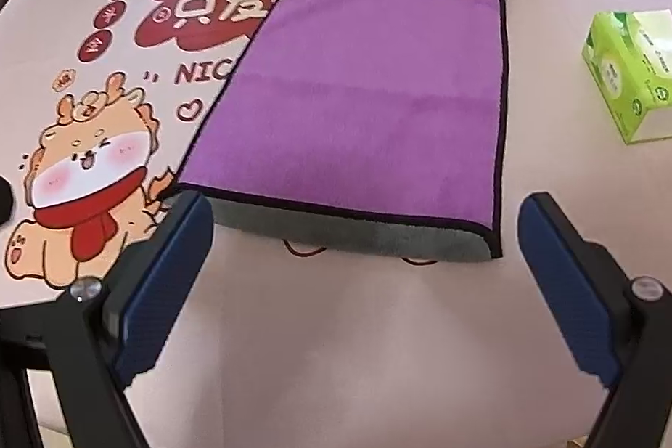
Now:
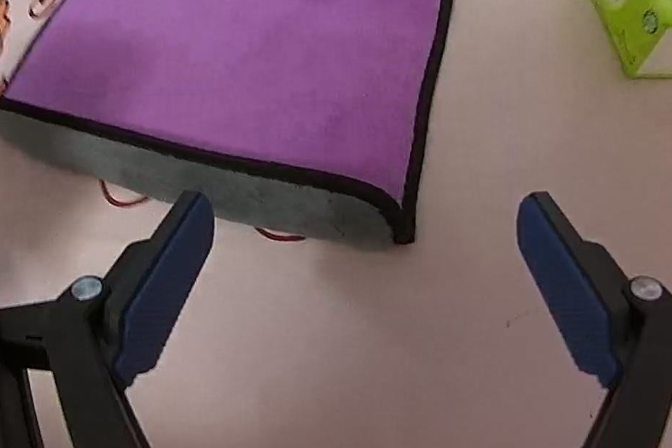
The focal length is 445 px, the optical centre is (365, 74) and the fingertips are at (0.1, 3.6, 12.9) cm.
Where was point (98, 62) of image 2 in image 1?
[262, 157]
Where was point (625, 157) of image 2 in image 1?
[626, 195]
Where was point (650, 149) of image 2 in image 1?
[643, 189]
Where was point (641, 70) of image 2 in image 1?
[634, 138]
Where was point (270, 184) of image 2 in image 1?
[416, 229]
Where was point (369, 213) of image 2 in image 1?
[477, 240]
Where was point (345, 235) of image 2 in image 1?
[460, 257]
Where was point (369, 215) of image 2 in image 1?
[477, 241]
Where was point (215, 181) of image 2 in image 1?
[378, 232]
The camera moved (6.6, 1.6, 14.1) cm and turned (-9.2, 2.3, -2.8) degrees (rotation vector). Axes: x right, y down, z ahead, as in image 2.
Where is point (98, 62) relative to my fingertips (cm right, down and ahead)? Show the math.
Match in image 1: (262, 157)
Lens distortion: too large to triangulate
Estimated depth ≈ 26.0 cm
Right of the camera ≈ -17.9 cm
Down from the camera ≈ -0.8 cm
Offset = (right, down, depth) - fingertips = (-17.9, -0.8, 26.0) - (0.1, 3.6, 12.9) = (-18.0, -4.4, 13.1) cm
Between the fingers? no
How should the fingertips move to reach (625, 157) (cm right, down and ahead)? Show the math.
Match in image 1: (626, 195)
Lens distortion: too large to triangulate
Estimated depth ≈ 23.0 cm
Right of the camera ≈ 15.6 cm
Down from the camera ≈ 4.9 cm
Offset = (right, down, depth) - fingertips = (15.6, 4.9, 23.0) - (0.1, 3.6, 12.9) = (15.5, 1.3, 10.1) cm
Between the fingers? no
